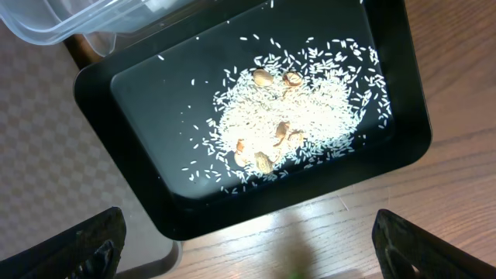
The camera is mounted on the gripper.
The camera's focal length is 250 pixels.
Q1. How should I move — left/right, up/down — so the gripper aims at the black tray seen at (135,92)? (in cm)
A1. 11 to the left; 1 up

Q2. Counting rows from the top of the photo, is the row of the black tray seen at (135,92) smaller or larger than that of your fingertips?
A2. smaller

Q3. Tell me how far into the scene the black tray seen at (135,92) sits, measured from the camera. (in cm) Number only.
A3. 25

